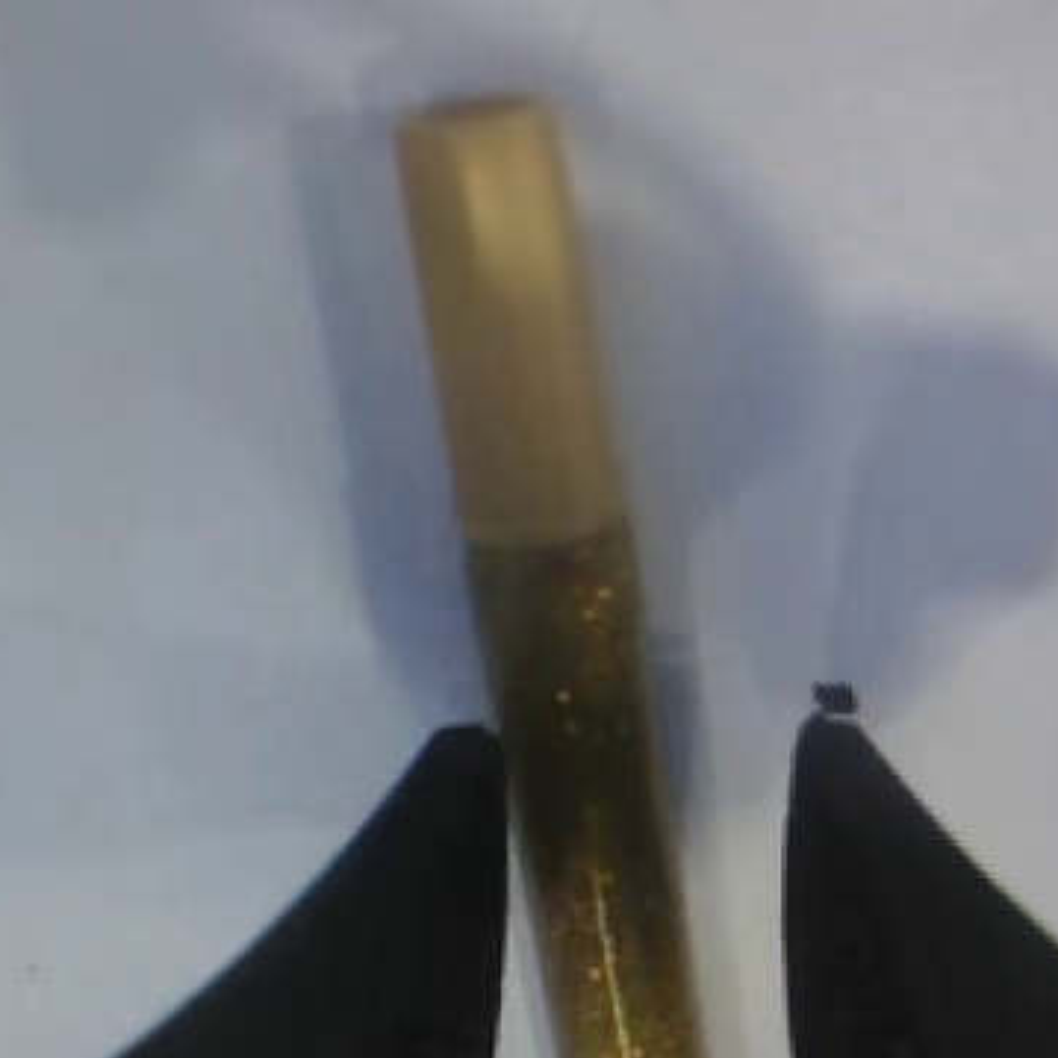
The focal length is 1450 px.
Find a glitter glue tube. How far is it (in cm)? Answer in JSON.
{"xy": [481, 160], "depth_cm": 10.3}
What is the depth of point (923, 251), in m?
0.116
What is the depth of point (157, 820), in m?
0.129
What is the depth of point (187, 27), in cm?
10.5
